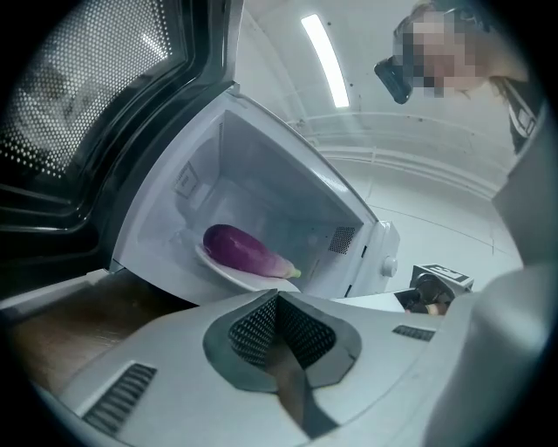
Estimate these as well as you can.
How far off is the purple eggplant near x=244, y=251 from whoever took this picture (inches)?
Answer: 5.4 in
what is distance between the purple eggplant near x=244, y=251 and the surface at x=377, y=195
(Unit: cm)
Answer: 246.3 cm
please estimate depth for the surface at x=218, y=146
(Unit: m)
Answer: 0.184 m
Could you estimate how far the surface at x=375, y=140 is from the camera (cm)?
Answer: 186.3 cm
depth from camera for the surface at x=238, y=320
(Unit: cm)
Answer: 6.0 cm
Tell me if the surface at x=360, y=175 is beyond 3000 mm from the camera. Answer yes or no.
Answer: no
